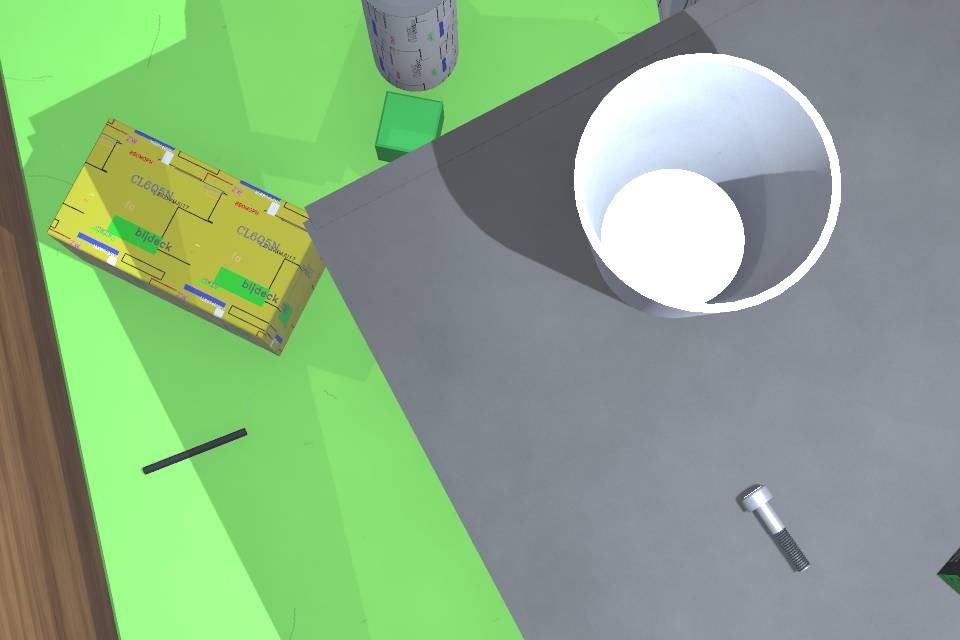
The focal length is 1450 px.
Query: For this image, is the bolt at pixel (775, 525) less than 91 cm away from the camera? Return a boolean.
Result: true
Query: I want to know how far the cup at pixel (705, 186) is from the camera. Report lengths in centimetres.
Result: The cup at pixel (705, 186) sits about 58.6 cm away.
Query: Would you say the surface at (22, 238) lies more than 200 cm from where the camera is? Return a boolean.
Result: false
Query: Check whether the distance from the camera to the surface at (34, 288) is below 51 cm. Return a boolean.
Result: false
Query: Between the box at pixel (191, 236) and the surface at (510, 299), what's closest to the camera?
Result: The surface at (510, 299) is closest.
